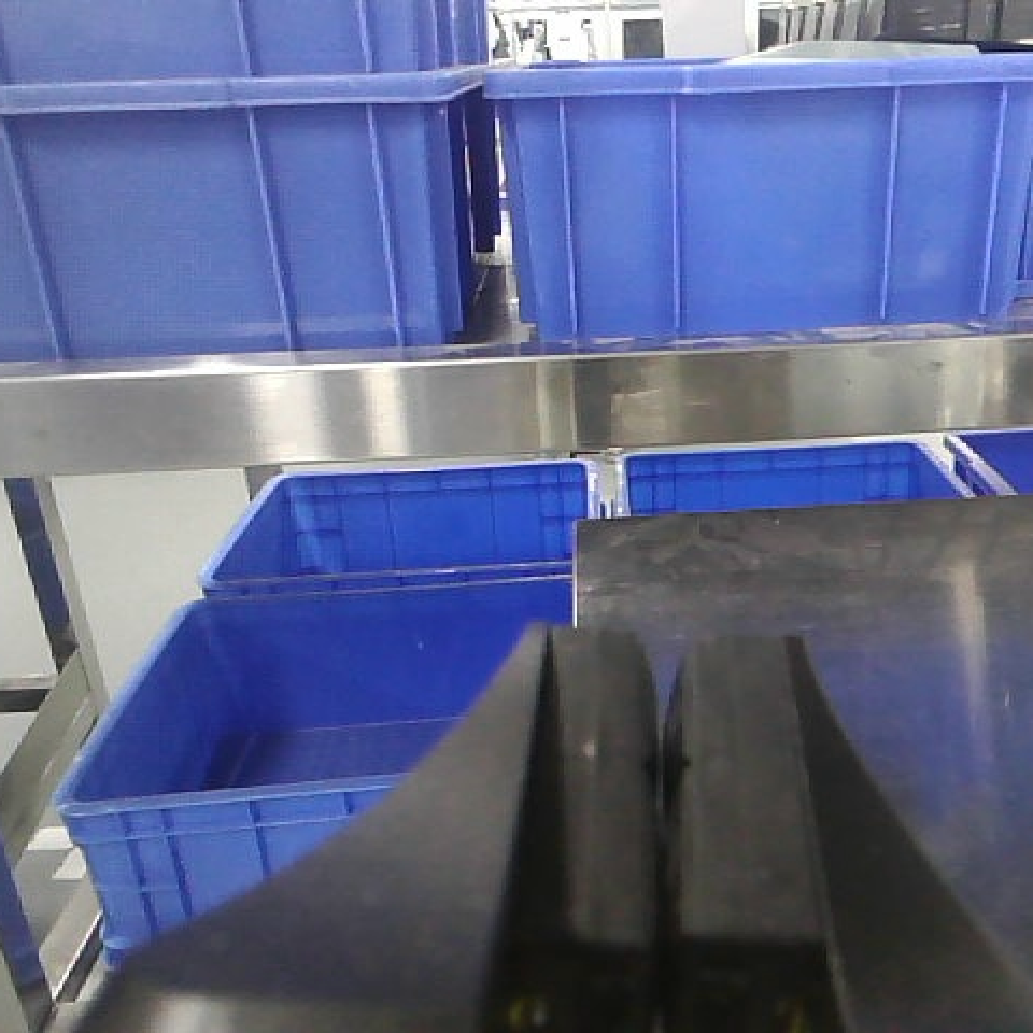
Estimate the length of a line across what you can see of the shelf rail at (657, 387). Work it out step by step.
True size ~ 5.9 cm
Edges: (656, 349), (660, 446)
Size in the image = sqrt((660 - 656)**2 + (446 - 349)**2) = 97 px
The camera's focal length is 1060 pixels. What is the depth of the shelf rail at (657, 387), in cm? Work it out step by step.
Depth = focal length * true size / size in the image = 1060 * 5.9 / 97 = 64.5 cm
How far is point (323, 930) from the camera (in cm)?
6.3
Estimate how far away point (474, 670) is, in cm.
116.2
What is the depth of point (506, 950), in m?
0.065
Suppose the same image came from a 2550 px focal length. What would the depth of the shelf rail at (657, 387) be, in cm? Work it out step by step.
Depth = focal length * true size / size in the image = 2550 * 5.9 / 97 = 155.1 cm
